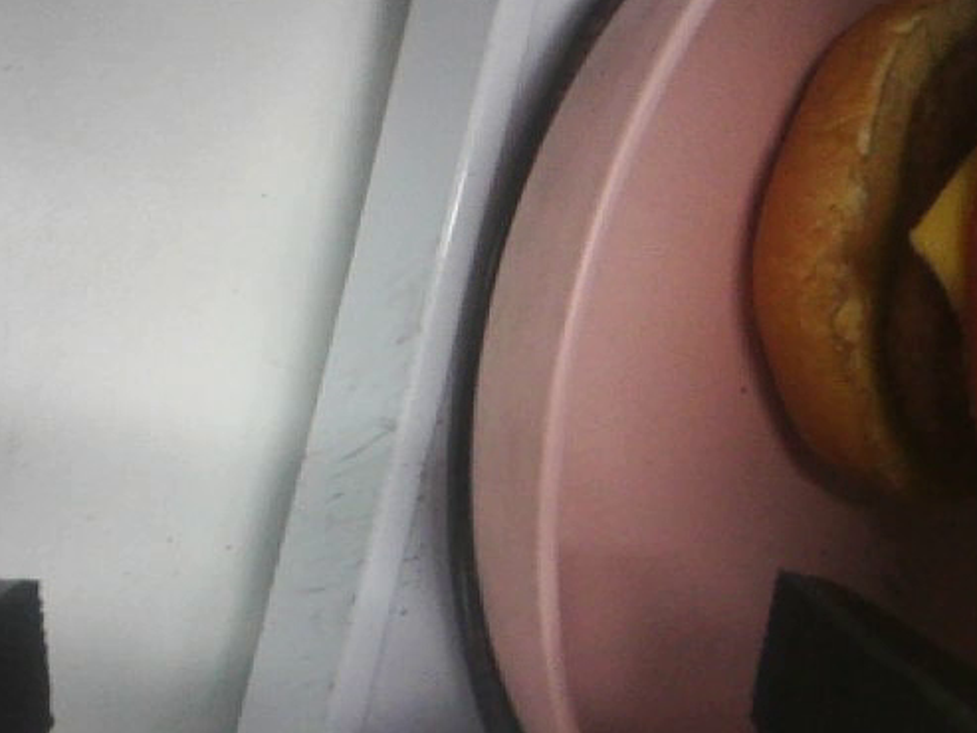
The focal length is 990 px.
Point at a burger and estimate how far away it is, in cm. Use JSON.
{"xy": [894, 244], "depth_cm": 17.9}
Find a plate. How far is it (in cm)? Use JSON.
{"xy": [645, 490], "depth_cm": 19.7}
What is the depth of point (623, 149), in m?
0.133
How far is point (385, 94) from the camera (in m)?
0.212
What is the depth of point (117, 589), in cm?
19.0
